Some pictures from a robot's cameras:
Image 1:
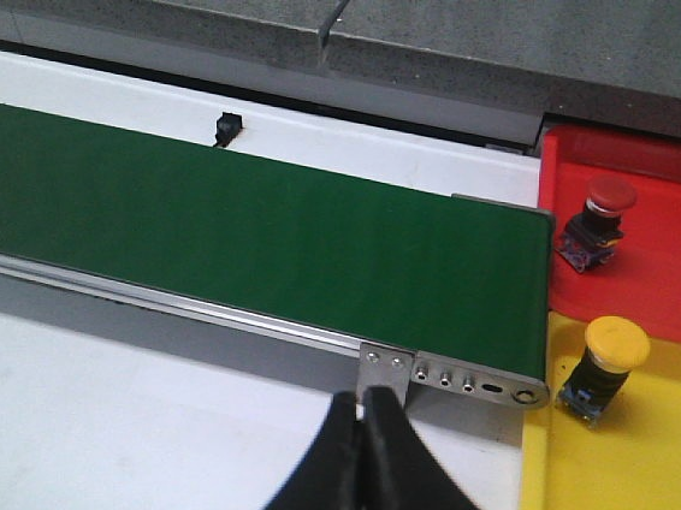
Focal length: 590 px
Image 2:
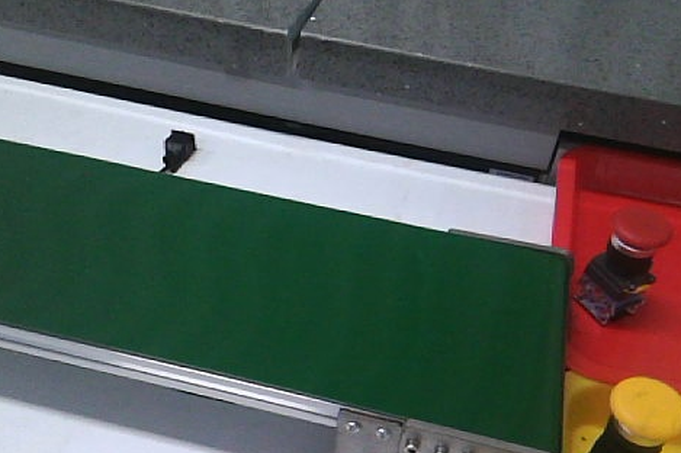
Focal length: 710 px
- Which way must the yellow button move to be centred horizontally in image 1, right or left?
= left
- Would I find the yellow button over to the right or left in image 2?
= right
